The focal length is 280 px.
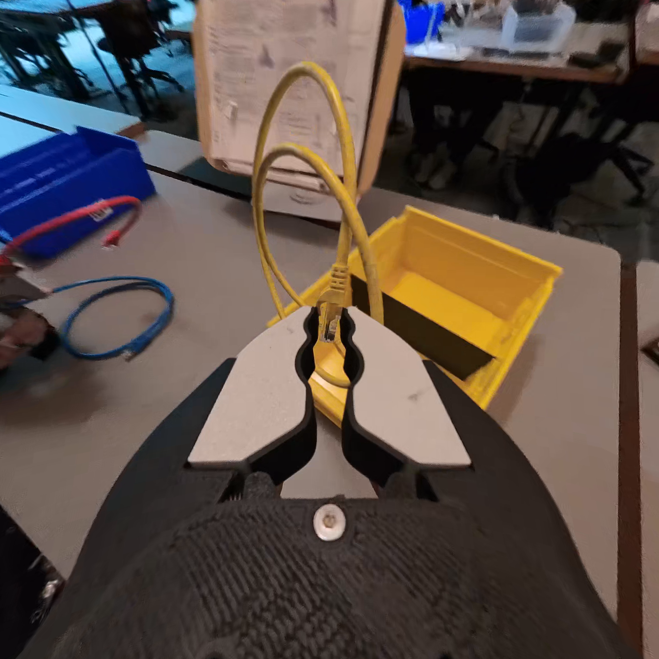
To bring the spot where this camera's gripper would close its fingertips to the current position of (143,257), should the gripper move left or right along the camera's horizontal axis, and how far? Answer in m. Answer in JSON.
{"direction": "left", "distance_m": 0.353}

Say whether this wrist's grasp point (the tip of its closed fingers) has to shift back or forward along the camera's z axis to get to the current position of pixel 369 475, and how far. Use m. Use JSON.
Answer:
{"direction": "back", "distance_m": 0.070}

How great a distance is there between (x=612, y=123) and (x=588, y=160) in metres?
0.179

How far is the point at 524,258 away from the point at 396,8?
1.139ft

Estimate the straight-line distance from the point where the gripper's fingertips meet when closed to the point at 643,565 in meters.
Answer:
0.385

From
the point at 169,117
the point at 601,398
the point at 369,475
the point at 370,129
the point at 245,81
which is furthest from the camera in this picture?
the point at 169,117

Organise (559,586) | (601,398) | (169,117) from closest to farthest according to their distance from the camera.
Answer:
(559,586)
(601,398)
(169,117)

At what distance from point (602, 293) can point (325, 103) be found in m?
0.516

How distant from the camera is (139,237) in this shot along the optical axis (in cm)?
55.8

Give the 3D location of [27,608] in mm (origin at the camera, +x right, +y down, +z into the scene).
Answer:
(-299, 276, 273)

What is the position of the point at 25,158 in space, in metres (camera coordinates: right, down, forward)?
(-0.638, -0.359, 0.580)

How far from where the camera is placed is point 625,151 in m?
1.756

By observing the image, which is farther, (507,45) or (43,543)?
(507,45)

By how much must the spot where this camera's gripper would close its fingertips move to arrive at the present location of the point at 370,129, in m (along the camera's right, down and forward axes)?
(0.060, -0.284, 0.260)

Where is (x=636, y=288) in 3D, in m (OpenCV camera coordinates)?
(0.487, -0.065, 0.438)

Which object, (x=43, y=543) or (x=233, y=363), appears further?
(x=43, y=543)

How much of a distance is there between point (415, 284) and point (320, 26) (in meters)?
0.380

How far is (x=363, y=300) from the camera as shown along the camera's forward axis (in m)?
0.388

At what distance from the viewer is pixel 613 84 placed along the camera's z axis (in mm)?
1220

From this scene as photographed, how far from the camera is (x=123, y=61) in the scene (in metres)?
2.594

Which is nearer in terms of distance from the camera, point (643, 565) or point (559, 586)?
point (559, 586)

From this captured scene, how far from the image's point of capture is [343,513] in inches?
2.03

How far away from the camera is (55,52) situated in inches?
108.06

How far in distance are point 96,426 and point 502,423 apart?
499mm

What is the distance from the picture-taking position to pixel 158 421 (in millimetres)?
347

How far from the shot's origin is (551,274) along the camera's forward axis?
33.1 cm

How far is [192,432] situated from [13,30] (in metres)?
5.309
